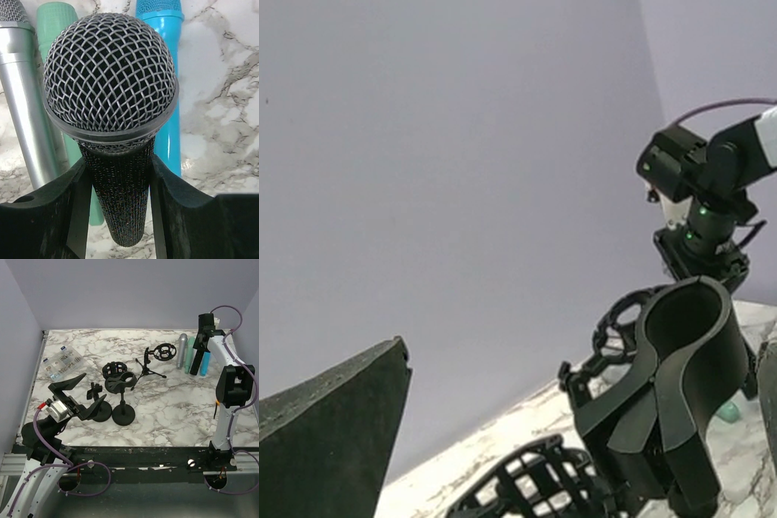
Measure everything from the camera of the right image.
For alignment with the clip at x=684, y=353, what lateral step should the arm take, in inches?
Something like 1.5 inches right.

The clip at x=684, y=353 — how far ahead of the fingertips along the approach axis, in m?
0.052 metres ahead.

